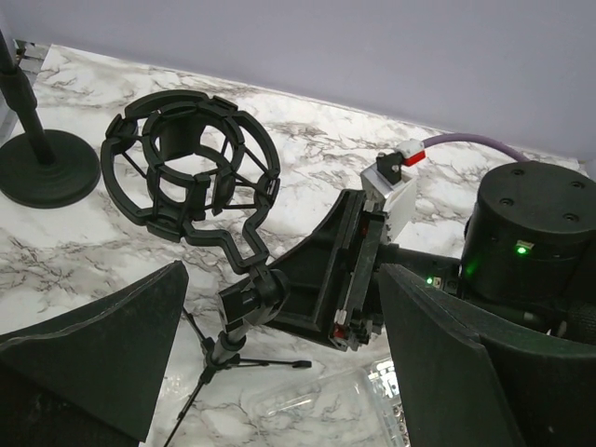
Does reaching the black stand located at column 48, row 168 mean moving the hand left or right? Return JSON.
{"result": "left"}
